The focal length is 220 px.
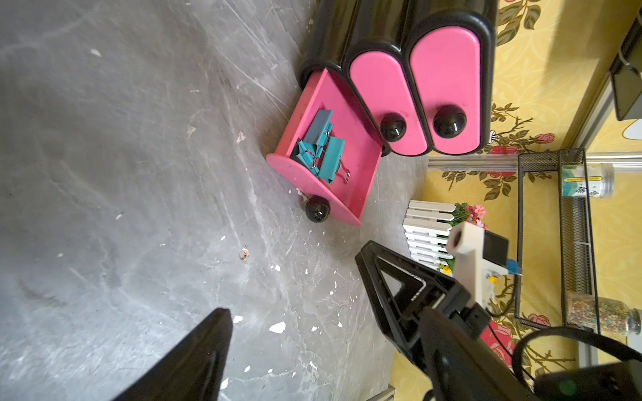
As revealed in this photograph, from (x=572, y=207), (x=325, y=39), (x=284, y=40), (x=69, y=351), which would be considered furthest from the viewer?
(x=572, y=207)

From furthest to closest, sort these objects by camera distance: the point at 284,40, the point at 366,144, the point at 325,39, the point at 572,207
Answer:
the point at 572,207
the point at 366,144
the point at 284,40
the point at 325,39

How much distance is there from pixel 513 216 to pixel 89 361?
935 mm

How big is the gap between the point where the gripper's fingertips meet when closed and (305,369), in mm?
278

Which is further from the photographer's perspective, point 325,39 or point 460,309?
point 325,39

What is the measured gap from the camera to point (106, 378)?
0.465ft

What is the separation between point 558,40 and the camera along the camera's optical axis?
0.451 meters

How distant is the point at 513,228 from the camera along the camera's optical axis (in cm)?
68.8

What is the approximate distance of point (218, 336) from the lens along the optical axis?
9.2 cm

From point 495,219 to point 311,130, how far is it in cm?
75.4

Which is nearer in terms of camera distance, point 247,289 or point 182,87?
point 182,87

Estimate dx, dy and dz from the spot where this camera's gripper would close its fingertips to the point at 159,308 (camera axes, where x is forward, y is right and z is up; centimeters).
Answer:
(6.8, -11.9, -2.8)

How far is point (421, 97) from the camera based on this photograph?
8.40 inches

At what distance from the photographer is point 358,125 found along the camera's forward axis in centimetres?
34.4

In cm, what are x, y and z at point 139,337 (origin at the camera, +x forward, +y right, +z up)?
(15.5, -12.6, -9.3)

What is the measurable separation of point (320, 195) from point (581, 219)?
29.34 inches

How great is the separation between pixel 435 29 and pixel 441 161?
81.0 centimetres

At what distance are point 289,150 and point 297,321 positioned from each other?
208 mm

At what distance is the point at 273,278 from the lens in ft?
0.822

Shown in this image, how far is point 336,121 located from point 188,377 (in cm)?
28.2

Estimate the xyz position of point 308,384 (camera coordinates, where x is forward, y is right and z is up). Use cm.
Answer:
(31.9, -1.9, -25.4)

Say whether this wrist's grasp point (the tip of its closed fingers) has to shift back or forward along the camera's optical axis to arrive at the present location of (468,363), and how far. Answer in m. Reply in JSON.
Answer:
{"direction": "back", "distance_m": 0.030}

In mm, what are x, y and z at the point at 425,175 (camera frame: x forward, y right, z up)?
(835, 387, 67)

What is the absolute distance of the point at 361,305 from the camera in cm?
44.6

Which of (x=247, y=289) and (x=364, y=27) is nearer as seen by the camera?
(x=364, y=27)

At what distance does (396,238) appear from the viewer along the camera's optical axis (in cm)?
60.2

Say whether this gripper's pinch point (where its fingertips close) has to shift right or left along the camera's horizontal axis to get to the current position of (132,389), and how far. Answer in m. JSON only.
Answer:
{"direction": "left", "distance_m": 0.051}
